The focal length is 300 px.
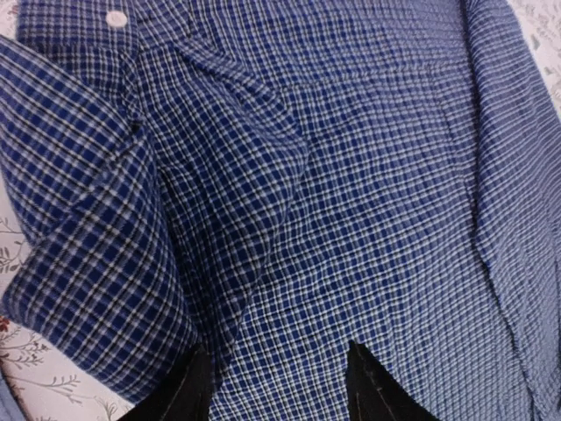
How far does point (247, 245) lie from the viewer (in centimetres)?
12.9

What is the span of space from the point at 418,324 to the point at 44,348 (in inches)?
9.37

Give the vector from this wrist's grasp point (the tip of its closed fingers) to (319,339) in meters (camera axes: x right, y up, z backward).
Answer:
(0.023, -0.022, -0.059)

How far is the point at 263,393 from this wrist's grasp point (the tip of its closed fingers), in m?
0.075

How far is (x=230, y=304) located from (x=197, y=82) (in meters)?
0.116

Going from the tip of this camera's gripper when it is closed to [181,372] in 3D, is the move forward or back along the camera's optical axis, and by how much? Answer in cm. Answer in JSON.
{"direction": "back", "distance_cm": 2.2}

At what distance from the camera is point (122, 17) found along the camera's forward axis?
0.426ft

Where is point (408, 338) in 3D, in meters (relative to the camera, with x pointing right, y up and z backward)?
(0.082, -0.083, -0.163)

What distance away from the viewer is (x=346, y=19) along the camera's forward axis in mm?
172

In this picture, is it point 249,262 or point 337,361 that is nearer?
point 249,262

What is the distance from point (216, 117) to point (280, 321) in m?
0.109

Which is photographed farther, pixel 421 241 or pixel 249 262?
pixel 421 241

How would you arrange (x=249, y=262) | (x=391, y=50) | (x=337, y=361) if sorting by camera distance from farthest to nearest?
1. (x=391, y=50)
2. (x=337, y=361)
3. (x=249, y=262)

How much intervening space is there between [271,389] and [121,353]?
0.319 ft

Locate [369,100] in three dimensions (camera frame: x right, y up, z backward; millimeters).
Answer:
(56, 65, -169)

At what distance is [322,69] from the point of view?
0.168m

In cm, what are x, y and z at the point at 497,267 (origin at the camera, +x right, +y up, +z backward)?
(15.8, -4.3, -17.2)

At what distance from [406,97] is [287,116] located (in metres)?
0.087

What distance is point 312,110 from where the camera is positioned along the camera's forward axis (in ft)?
0.537

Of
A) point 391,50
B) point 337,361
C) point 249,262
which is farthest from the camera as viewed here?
point 391,50

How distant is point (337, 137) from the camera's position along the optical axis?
16.5 centimetres

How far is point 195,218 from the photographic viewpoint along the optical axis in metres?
0.140

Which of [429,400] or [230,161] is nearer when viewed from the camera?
[230,161]

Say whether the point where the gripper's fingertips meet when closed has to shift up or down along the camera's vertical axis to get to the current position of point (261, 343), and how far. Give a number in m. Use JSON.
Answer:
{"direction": "down", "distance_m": 0.021}

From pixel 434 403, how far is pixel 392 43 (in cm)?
25.8

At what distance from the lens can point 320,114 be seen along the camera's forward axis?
0.165 metres

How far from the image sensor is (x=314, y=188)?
0.526ft
